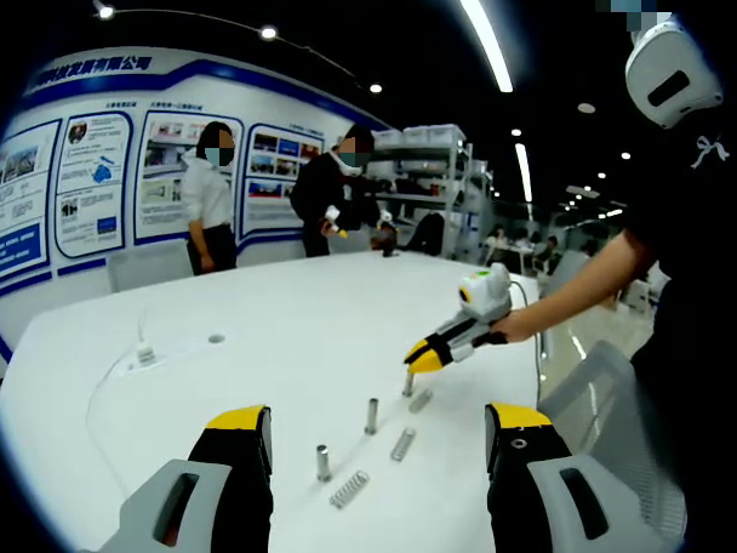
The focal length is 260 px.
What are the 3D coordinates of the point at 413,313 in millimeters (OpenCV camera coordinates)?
(133, 107, 736)

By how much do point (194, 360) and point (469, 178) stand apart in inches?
132.76

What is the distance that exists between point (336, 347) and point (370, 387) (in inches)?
5.54

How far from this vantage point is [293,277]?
998 millimetres

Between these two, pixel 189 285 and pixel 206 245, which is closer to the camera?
pixel 189 285

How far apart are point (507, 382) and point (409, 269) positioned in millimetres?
939

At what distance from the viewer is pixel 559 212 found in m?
4.324

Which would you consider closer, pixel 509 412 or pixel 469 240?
pixel 509 412

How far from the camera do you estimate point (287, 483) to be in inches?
8.01

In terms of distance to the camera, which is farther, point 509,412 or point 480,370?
point 480,370

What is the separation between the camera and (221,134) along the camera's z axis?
1210mm

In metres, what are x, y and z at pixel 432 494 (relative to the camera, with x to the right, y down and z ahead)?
(0.069, 0.238, 0.201)

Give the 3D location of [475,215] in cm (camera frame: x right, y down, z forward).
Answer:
(162.3, -94.4, 359.5)

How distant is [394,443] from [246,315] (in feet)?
1.619

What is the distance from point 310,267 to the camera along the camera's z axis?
118.5 centimetres

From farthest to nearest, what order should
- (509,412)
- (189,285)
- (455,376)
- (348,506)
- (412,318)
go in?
(189,285)
(412,318)
(455,376)
(348,506)
(509,412)

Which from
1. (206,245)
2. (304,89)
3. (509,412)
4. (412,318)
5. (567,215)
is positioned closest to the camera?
(509,412)

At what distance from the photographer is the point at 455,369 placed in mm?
457

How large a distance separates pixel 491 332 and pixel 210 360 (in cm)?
49.0

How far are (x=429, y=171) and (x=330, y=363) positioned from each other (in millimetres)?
3431

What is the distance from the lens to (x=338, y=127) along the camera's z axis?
2775mm

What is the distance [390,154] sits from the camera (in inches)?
111.07

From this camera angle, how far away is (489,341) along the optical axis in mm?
345
